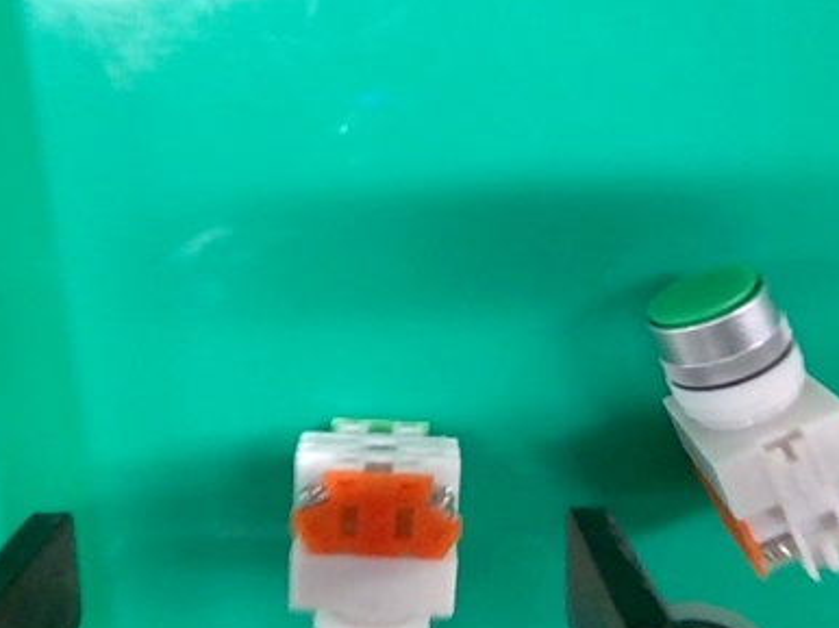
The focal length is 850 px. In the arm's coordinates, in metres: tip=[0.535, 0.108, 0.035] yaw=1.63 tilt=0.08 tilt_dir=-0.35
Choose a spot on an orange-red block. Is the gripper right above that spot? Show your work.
Orange-red block: pixel (372, 544)
Spot straight below the gripper: (333, 521)
Offset right in the picture ≈ 0.009 m
Offset up in the picture ≈ -0.006 m
Picture right, in the arm's axes = (cos(yaw), sin(yaw)) = (cos(1.63), sin(1.63)) = (-0.059, 0.998)
Picture up, in the arm's axes = (-sin(yaw), cos(yaw)) = (-0.998, -0.059)
Move = offset right × picture right + offset up × picture up = 0.009 × (-0.059, 0.998) + (-0.006) × (-0.998, -0.059) = (0.005, 0.009) m
Target = tip + move = (0.535, 0.108) + (0.005, 0.009) = (0.540, 0.117) m
Distance to move = √(0.005² + 0.009²) = 0.010 m
Lined up (within 0.02 m)? 0.010 < 0.02, so yes
